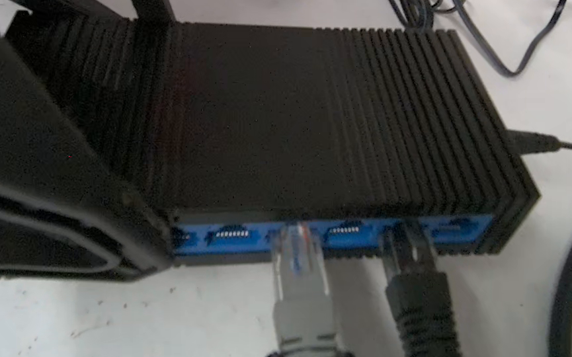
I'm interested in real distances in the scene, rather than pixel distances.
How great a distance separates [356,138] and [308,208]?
24 mm

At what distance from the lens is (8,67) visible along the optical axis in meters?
0.062

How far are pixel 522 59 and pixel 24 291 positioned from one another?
0.722ft

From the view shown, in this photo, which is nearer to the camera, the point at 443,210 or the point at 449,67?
the point at 443,210

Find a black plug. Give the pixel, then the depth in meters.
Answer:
(423,314), 0.100 meters

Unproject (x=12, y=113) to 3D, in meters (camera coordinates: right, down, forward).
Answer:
(-0.037, -0.009, 0.063)

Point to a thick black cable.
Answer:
[571, 279]

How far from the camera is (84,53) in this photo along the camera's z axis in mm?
127

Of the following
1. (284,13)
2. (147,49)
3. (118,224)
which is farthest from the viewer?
(284,13)

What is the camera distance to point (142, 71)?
125 mm

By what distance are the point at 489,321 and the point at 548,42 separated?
0.145 metres

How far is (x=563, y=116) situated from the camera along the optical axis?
0.192 m

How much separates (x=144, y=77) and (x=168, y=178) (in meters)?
0.034

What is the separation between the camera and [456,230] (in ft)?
0.389

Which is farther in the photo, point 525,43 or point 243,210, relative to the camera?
point 525,43

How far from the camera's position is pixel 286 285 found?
10.2cm

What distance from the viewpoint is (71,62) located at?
0.409ft

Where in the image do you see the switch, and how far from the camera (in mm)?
(330,114), 120 mm

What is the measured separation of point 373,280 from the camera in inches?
5.92

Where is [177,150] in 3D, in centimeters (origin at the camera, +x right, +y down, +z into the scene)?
(-2.6, -0.7, 11.1)
